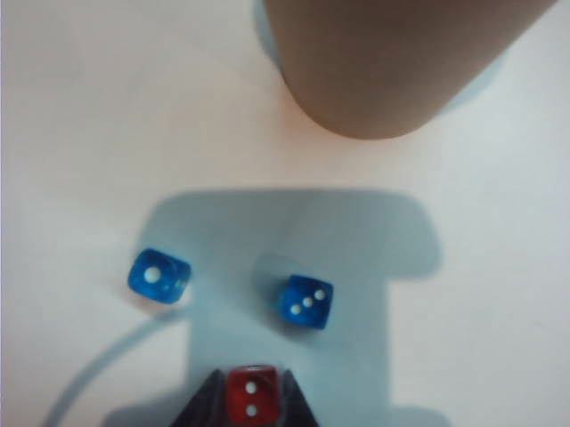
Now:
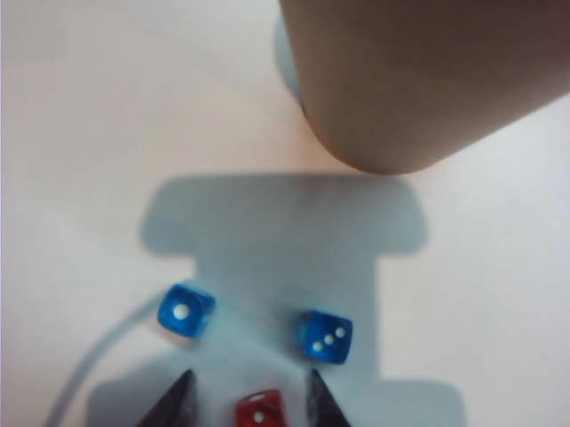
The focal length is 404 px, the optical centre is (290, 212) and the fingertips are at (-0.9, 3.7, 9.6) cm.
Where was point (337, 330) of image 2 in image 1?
[317, 292]
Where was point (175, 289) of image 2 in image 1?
[147, 252]
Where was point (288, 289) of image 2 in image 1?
[266, 257]
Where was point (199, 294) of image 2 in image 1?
[172, 259]
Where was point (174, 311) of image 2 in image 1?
[144, 275]
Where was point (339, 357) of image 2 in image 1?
[319, 322]
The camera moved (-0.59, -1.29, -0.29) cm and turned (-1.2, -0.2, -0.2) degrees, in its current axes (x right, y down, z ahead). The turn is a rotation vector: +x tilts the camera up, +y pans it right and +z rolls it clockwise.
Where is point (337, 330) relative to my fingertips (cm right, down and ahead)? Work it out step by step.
Match in image 1: (317, 292)
Lens distortion: small
Corrected for the turn = (317, 292) rotated by (1.2, 0.2, 0.2) degrees = (318, 283)
Parallax in y = 283 - 330 = -47 px
Pixels from centre = 283 - 212 = 71 px
Depth = (focal length * move down - pixels from centre * move ahead) / parallax = (404 * (-1.29) - 71 * (-0.29)) / (-47) = (-521.16 - (-20.59)) / (-47) = -500.57 / (-47) = 10.7 cm
Right of the camera = (x - centre x) * depth / focal length = (337 - 290) * 10.7 / 404 = 1.2 cm
Down from the camera = (y - centre y) * depth / focal length = (330 - 212) * 10.7 / 404 = 3.1 cm
From the fingertips = (right, down, depth) - fingertips = (1.2, 3.1, 10.7) - (-0.9, 3.7, 9.6) = (2.1, -0.6, 1.1) cm
Between the fingers? maybe
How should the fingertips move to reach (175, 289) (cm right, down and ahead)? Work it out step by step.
Match in image 1: (147, 252)
Lens distortion: small
Corrected for the turn = (147, 252) rotated by (1.2, 0.2, 0.2) degrees = (149, 243)
Parallax in y = 243 - 289 = -46 px
Pixels from centre = 243 - 212 = 31 px
Depth = (focal length * move down - pixels from centre * move ahead) / parallax = (404 * (-1.29) - 31 * (-0.29)) / (-46) = (-521.16 - (-8.99)) / (-46) = -512.17 / (-46) = 11.1 cm
Right of the camera = (x - centre x) * depth / focal length = (175 - 290) * 11.1 / 404 = -3.2 cm
Down from the camera = (y - centre y) * depth / focal length = (289 - 212) * 11.1 / 404 = 2.1 cm
From the fingertips = (right, down, depth) - fingertips = (-3.2, 2.1, 11.1) - (-0.9, 3.7, 9.6) = (-2.3, -1.6, 1.5) cm
Between the fingers? no
